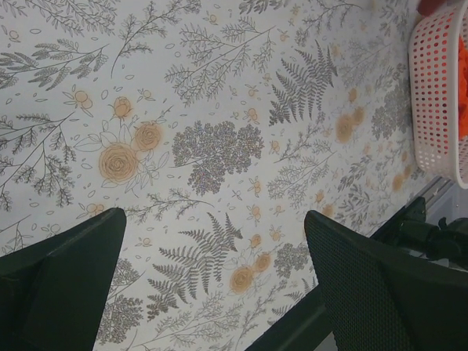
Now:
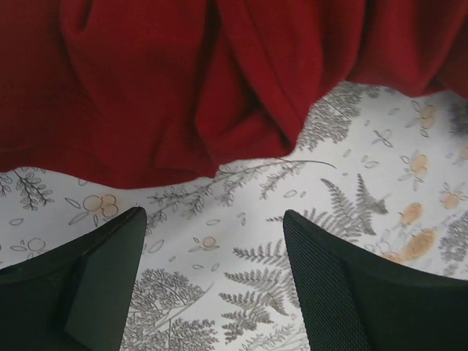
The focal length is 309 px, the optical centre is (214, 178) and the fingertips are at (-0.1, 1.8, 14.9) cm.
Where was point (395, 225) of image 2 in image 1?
[248, 247]
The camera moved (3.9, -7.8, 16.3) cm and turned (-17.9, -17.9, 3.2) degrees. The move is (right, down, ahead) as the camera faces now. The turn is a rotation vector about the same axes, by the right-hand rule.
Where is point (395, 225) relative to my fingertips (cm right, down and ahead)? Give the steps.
Match in image 1: (248, 247)
Lens distortion: small
Corrected for the turn = (248, 247) rotated by (17.9, 17.9, -3.2) degrees = (353, 145)
Parallax in y = 145 - 225 = -80 px
Pixels from centre = 145 - 178 = -33 px
Depth = (focal length * move down - pixels from centre * move ahead) / parallax = (309 * (-7.8) - (-33) * 16.3) / (-80) = (-2410.2 - (-537.9)) / (-80) = -1872.3 / (-80) = 23.4 cm
Right of the camera ≈ 13.9 cm
Down from the camera ≈ 3.6 cm
Offset = (right, down, depth) - fingertips = (13.9, 3.6, 23.4) - (-0.1, 1.8, 14.9) = (14.0, 1.8, 8.5) cm
Between the fingers? no
